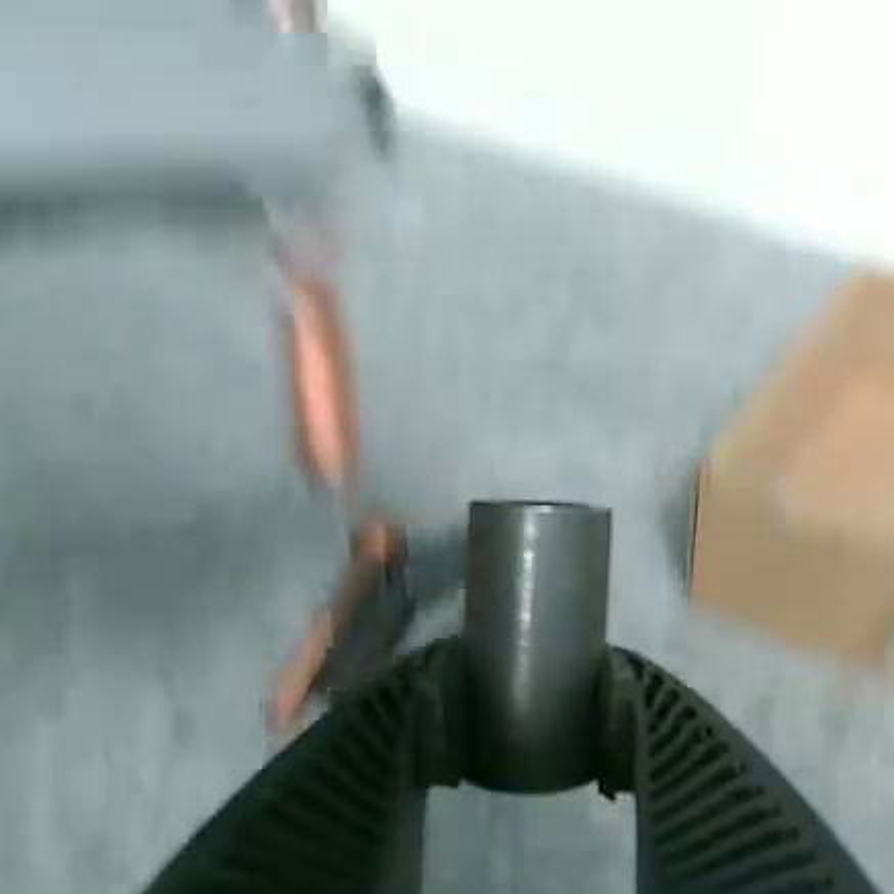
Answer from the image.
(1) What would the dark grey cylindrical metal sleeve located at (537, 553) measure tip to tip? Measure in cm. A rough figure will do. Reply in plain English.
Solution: Maybe 3cm.
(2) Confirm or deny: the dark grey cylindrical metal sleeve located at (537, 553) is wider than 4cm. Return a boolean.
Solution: False
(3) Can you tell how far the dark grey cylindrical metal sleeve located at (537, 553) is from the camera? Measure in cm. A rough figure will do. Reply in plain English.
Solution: Maybe 11cm.
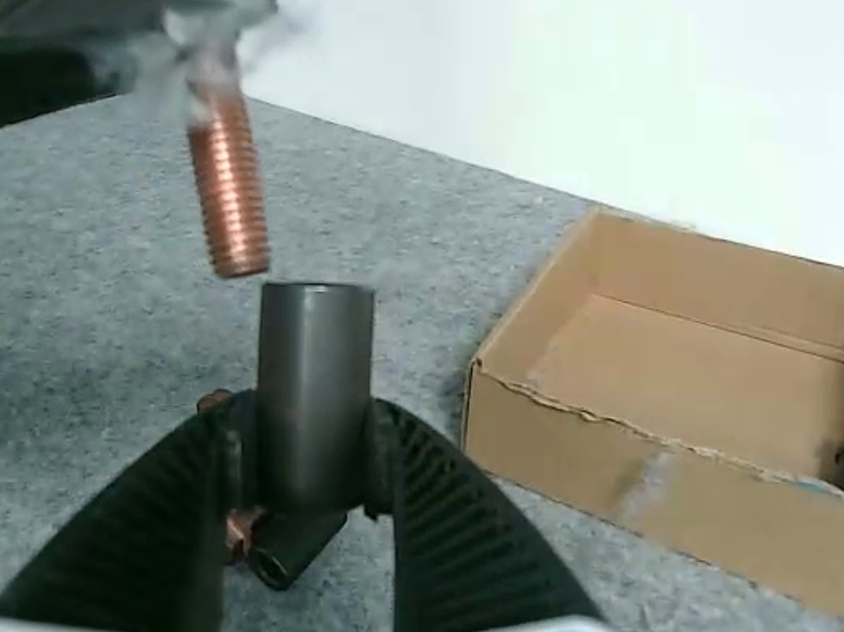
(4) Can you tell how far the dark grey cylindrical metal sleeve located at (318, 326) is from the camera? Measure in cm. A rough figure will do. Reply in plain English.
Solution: Maybe 11cm.
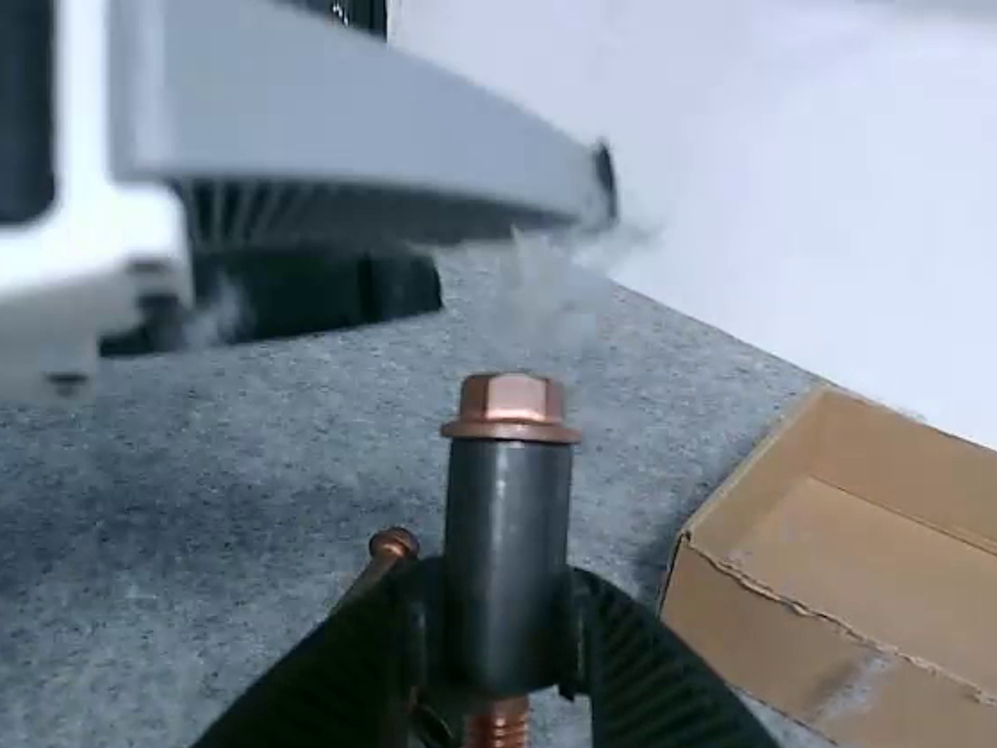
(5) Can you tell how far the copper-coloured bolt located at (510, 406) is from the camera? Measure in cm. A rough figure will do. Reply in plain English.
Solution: Maybe 11cm.
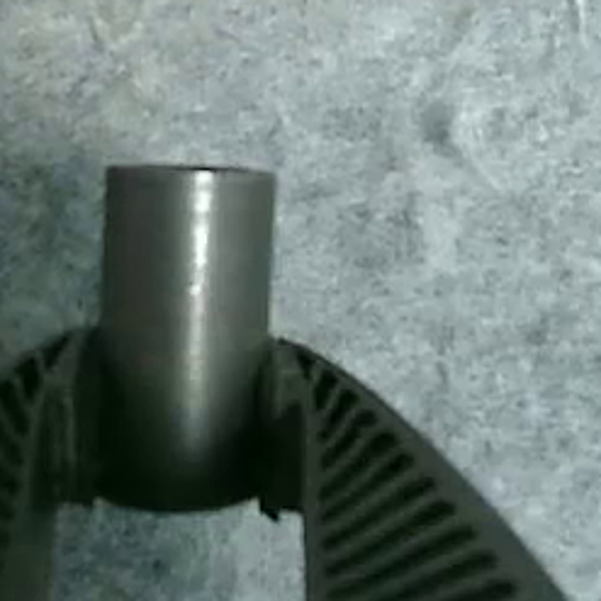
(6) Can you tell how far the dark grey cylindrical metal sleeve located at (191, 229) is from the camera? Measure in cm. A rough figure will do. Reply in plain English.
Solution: Maybe 11cm.
